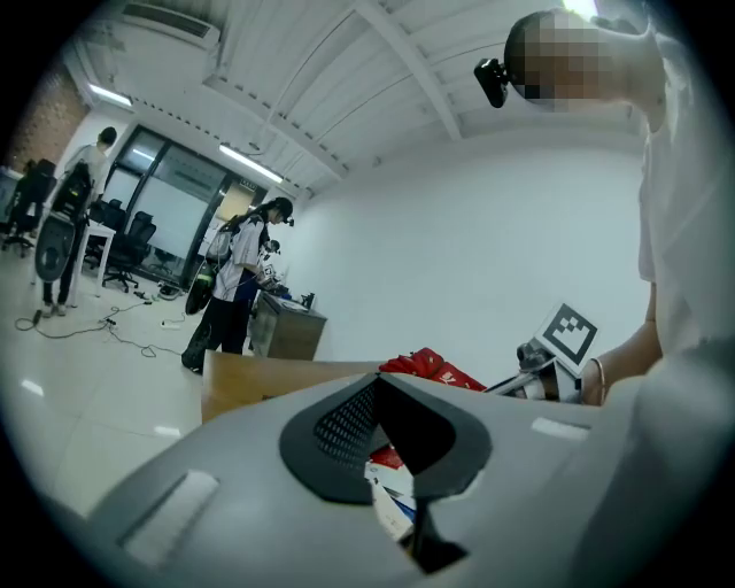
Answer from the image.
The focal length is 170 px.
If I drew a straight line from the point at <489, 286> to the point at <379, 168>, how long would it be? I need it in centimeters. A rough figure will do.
194 cm

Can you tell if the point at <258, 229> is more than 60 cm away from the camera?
yes

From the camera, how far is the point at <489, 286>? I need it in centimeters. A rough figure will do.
87 cm

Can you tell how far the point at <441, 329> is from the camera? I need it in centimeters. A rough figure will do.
98 cm

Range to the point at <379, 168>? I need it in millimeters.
1911 mm

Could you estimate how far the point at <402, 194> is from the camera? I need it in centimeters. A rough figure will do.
151 cm

